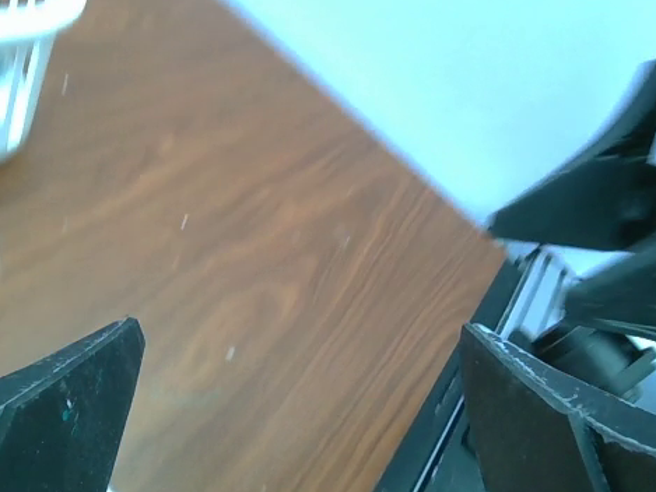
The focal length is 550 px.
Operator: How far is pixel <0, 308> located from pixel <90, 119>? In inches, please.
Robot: Around 9.0 inches.
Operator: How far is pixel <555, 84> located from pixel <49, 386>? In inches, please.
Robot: Around 28.8 inches.
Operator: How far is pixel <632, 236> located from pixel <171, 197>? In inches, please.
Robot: Around 15.7 inches.
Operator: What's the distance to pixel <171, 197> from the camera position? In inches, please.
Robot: Around 20.8 inches.
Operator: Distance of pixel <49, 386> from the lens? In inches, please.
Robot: Around 3.9 inches.
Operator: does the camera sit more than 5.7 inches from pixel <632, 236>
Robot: Yes.
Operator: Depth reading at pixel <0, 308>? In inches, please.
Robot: Around 15.2 inches.
